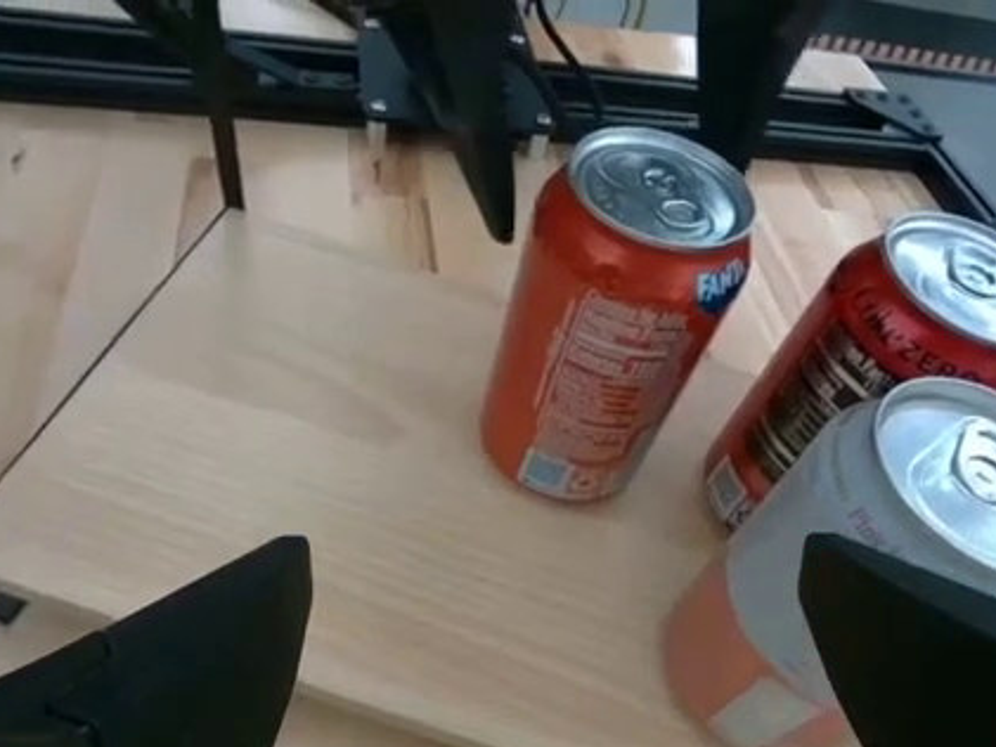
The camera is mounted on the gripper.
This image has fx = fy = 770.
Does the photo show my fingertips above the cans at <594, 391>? Nope.
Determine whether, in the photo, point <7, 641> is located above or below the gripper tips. Below.
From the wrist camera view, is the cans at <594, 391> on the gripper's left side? Nope.
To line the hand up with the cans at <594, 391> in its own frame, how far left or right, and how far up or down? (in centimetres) 2.3 centimetres to the right / 2.2 centimetres down.
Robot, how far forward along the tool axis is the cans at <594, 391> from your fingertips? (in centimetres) 14.6 centimetres.
